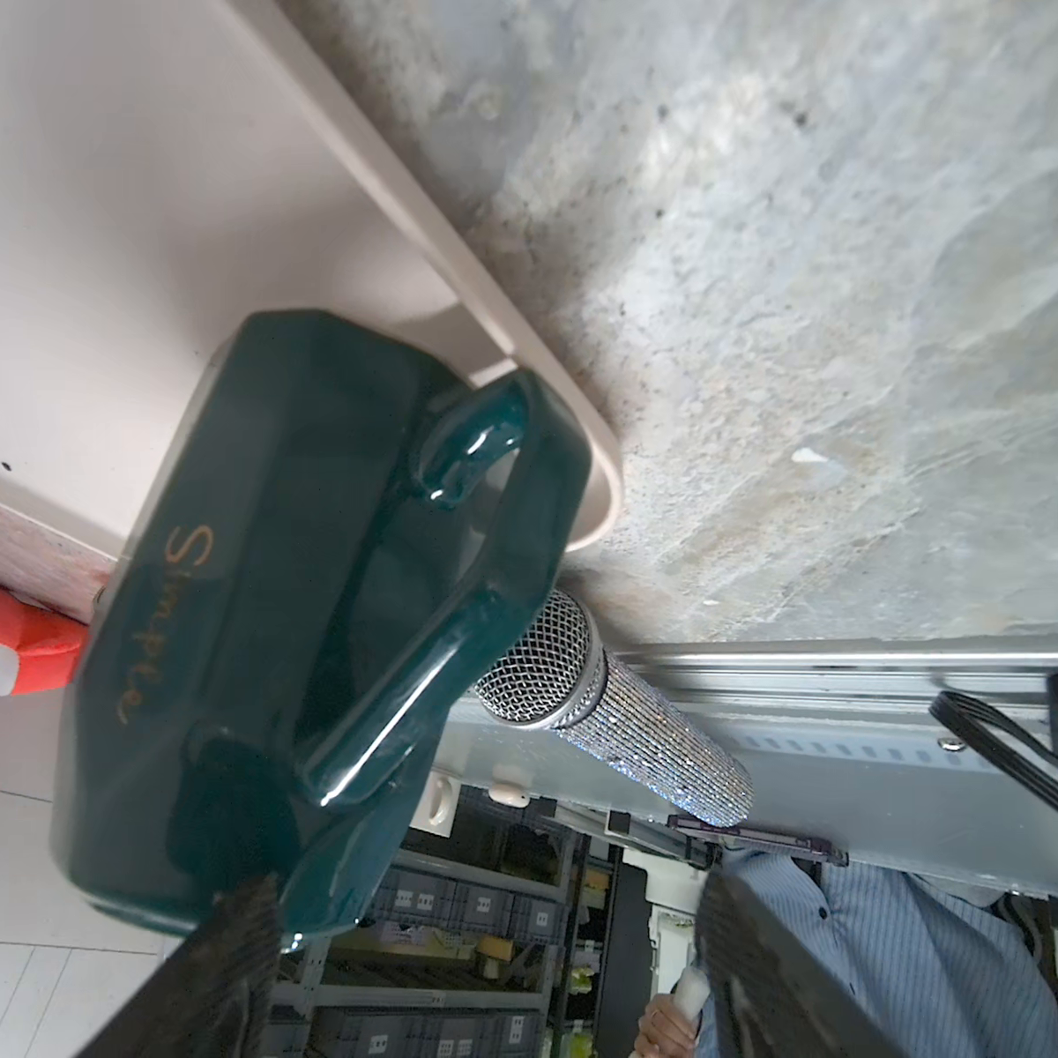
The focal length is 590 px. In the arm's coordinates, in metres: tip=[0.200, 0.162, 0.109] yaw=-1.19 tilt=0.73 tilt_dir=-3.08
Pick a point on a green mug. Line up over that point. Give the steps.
Green mug: pixel (337, 567)
Spot straight below the gripper: (597, 398)
Gap right in the picture ≈ -0.038 m
Gap up in the picture ≈ 0.010 m (measured parallel to the ground, though from here the point appears below the landing spot)
Picture right, in the arm's axes = (cos(yaw), sin(yaw)) = (cos(-1.19), sin(-1.19)) = (0.372, -0.928)
Picture up, in the arm's axes = (-sin(yaw), cos(yaw)) = (0.928, 0.372)
Move = gap right * picture right + gap up * picture up = -0.038 * (0.372, -0.928) + 0.010 * (0.928, 0.372) = (-0.005, 0.039) m
New position = tip + move = (0.200, 0.162) + (-0.005, 0.039) = (0.195, 0.201) m
Distance to move = sqrt((-0.005)^2 + 0.039^2) = 0.039 m
Lined up to begin with (within 0.02 m)? 0.039 >= 0.02, so no
